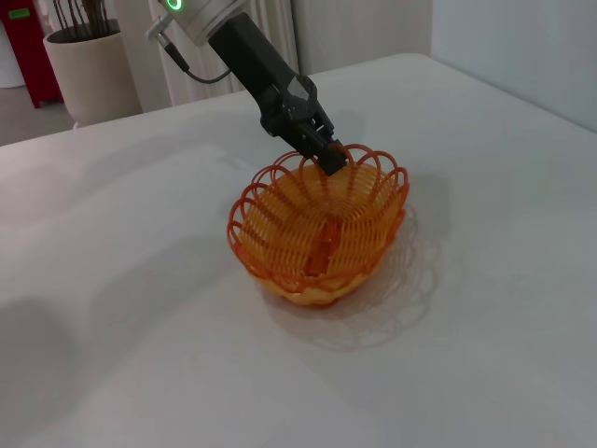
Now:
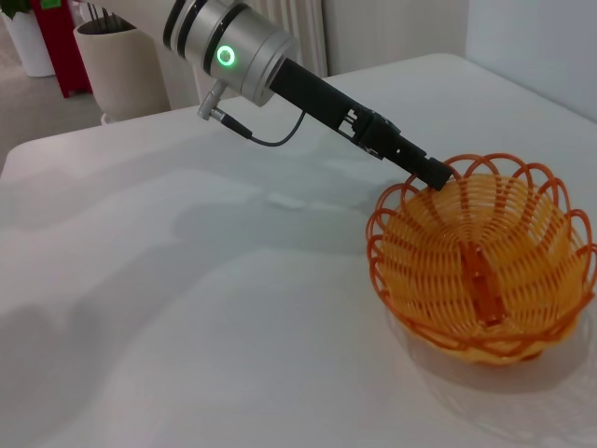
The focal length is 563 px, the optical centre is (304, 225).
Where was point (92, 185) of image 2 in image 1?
[64, 186]
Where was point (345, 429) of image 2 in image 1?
[318, 406]
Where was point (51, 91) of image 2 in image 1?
[22, 102]
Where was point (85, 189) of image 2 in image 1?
[57, 190]
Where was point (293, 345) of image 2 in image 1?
[266, 331]
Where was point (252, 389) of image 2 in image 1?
[227, 373]
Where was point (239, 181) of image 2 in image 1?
[211, 178]
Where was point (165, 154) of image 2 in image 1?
[137, 154]
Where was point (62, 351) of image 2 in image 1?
[37, 345]
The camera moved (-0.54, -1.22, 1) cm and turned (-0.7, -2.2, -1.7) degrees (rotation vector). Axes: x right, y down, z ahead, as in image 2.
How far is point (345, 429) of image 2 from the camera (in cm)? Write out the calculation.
Same point in image 1: (318, 406)
Lens distortion: small
Without the rotation = (318, 406) rotated by (0.7, 2.2, 1.7) degrees = (334, 399)
Parallax in y = 399 − 429 = -30 px
Pixels from centre = 399 − 225 = 174 px
Depth = (focal length × move down − pixels from centre × move ahead) ÷ parallax = (563 × (-1.22) − 174 × 1) ÷ (-30) = (-686.86 − 174) ÷ (-30) = -860.86 ÷ (-30) = 28.7 cm
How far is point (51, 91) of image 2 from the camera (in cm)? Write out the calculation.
Same point in image 1: (22, 102)
Lens distortion: small
Without the rotation = (22, 102) rotated by (0.7, 2.2, 1.7) degrees = (52, 89)
Parallax in y = 89 − 91 = -2 px, too small to triangulate
Estimated depth ≈ 261.9 cm
